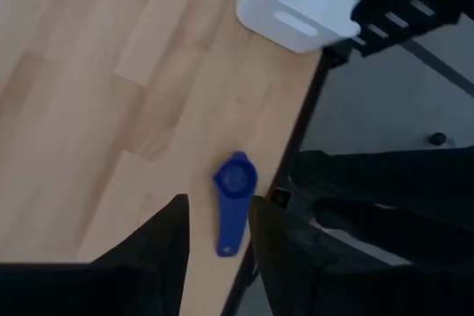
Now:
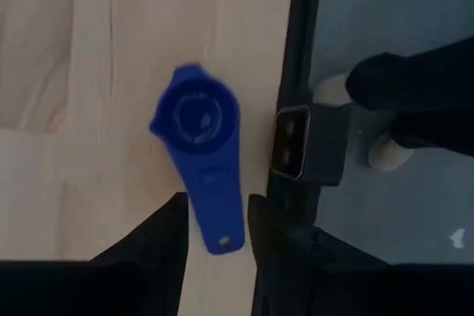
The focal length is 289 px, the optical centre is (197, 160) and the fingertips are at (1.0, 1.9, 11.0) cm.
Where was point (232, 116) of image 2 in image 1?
[252, 183]
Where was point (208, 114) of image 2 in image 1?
[240, 178]
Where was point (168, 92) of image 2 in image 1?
[226, 162]
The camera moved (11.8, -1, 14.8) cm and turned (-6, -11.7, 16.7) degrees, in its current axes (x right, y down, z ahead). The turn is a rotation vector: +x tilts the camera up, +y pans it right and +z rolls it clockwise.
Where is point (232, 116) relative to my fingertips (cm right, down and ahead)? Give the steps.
Same point in image 1: (252, 183)
Lens distortion: small
With the camera's turn undone = (252, 183) rotated by (6, 11.7, -16.7) degrees = (316, 127)
Parallax in x = 316 - 232 = 84 px
Pixels from centre = 316 - 197 = 119 px
Depth = (focal length × move right - pixels from centre × move ahead) / parallax = (289 × 11.8 - 119 × 14.8) / 84 = (3410.2 - 1761.2) / 84 = 1649 / 84 = 19.6 cm
Right of the camera = (x - centre x) × depth / focal length = (232 - 197) × 19.6 / 289 = 2.4 cm
Down from the camera = (y - centre y) × depth / focal length = (116 - 160) × 19.6 / 289 = -3.0 cm
Offset = (right, down, depth) - fingertips = (2.4, -3.0, 19.6) - (1.0, 1.9, 11.0) = (1.4, -4.9, 8.6) cm
Between the fingers? no
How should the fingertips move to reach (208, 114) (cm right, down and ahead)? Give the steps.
Same point in image 1: (240, 178)
Lens distortion: small
With the camera's turn undone = (240, 178) rotated by (6, 11.7, -16.7) degrees = (302, 125)
Parallax in x = 302 - 208 = 94 px
Pixels from centre = 302 - 197 = 105 px
Depth = (focal length × move right - pixels from centre × move ahead) / parallax = (289 × 11.8 - 105 × 14.8) / 94 = (3410.2 - 1554) / 94 = 1856.2 / 94 = 19.7 cm
Right of the camera = (x - centre x) × depth / focal length = (208 - 197) × 19.7 / 289 = 0.7 cm
Down from the camera = (y - centre y) × depth / focal length = (114 - 160) × 19.7 / 289 = -3.1 cm
Offset = (right, down, depth) - fingertips = (0.7, -3.1, 19.7) - (1.0, 1.9, 11.0) = (-0.3, -5.0, 8.7) cm
Between the fingers? no
